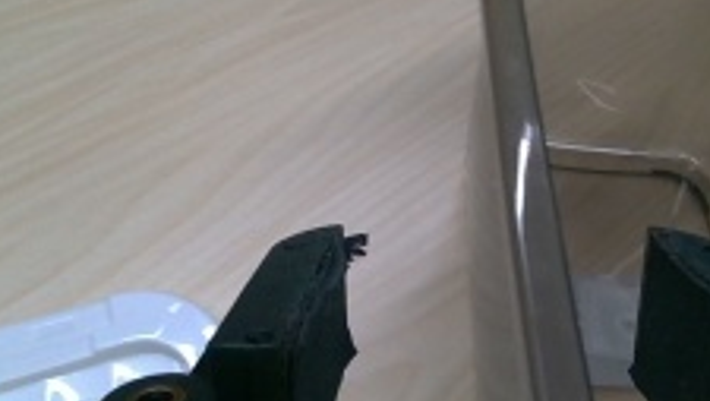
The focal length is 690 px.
Question: What's the depth of the container located at (528, 235) in this frame, in centimetres?
Answer: 14.5

Question: What's the depth of the point at (313, 329) in this frame, in centimetres?
Answer: 8.2

Question: What's the depth of the point at (421, 124) in this frame, in centimetres?
Answer: 32.9

Question: What's the depth of the point at (276, 361) in this frame, in centimetres?
Answer: 7.4

